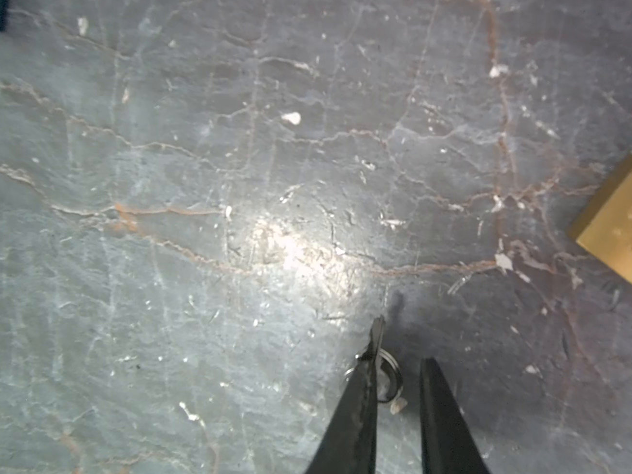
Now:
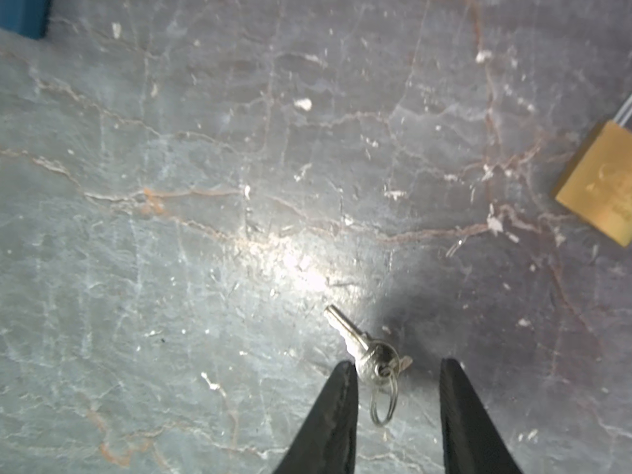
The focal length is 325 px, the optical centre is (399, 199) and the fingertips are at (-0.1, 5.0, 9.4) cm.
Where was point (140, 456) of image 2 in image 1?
out of view
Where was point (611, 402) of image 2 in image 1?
[625, 459]
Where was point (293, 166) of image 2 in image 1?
[279, 187]
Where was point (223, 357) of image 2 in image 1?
[203, 388]
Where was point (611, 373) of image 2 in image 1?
[627, 429]
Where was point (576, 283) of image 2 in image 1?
[593, 330]
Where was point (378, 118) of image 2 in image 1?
[375, 137]
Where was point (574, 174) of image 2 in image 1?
[599, 216]
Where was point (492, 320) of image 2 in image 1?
[497, 365]
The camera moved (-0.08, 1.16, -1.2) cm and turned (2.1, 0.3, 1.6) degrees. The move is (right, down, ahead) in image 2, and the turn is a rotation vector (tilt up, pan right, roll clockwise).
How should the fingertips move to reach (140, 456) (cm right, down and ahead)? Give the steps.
Match in image 1: out of view, so can't triangulate
Depth ≈ 13.1 cm
Right of the camera ≈ -10.5 cm
Down from the camera ≈ 9.7 cm
From the fingertips = (right, down, depth) - fingertips = (-10.5, 9.7, 13.1) - (-0.1, 5.0, 9.4) = (-10.4, 4.7, 3.7) cm
Between the fingers? no
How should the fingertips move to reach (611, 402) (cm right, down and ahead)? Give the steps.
Match in image 1: (625, 459)
Lens distortion: small
Without the rotation = (625, 459) rotated by (-2.1, -0.3, -1.6) degrees = (637, 471)
Parallax in y = 471 - 402 = 69 px
Pixels from centre = 471 - 199 = 272 px
Depth = (focal length · move down - pixels from centre · move ahead) / parallax = (325 · 1.16 - 272 · (-1.2)) / 69 = (377 - (-326.4)) / 69 = 703.4 / 69 = 10.2 cm
Right of the camera ≈ 6.7 cm
Down from the camera ≈ 6.0 cm
From the fingertips = (right, down, depth) - fingertips = (6.7, 6.0, 10.2) - (-0.1, 5.0, 9.4) = (6.8, 1.0, 0.8) cm
Between the fingers? no
